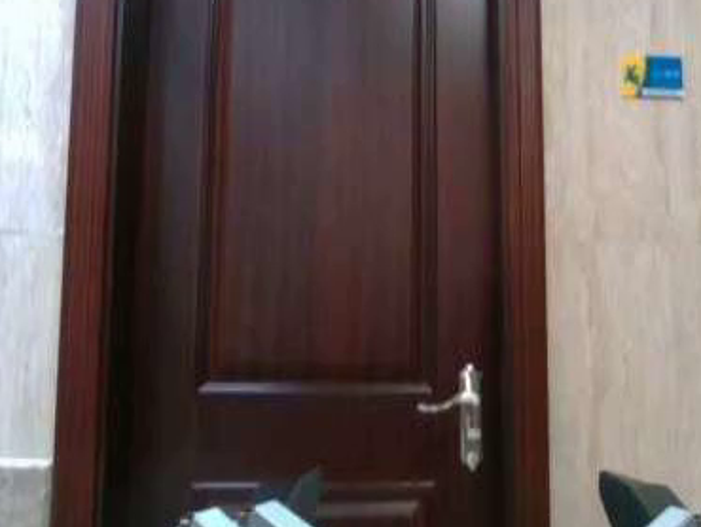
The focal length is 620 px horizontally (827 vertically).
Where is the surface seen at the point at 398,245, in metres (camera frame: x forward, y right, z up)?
(1.110, 0.089, 0.024)

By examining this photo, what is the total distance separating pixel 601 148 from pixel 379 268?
422mm

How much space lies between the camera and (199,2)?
3.854 ft

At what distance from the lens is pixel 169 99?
1.16 metres

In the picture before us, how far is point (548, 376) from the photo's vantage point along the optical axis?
39.34 inches

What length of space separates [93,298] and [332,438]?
16.29 inches

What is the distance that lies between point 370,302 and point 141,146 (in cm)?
44.4

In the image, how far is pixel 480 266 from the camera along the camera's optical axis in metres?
1.09

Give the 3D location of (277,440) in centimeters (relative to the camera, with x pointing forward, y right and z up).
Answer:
(108.2, -12.2, -22.9)

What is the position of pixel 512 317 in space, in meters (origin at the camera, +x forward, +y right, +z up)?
(1.011, 0.272, -0.068)

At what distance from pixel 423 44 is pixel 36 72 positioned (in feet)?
2.13

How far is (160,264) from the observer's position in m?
1.12

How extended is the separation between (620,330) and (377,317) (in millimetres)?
420

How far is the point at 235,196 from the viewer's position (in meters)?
1.13

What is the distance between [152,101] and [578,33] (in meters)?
0.76

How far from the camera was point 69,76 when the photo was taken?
1080mm

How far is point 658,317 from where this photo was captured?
999mm

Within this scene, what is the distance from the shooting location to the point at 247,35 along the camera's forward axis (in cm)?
116.7
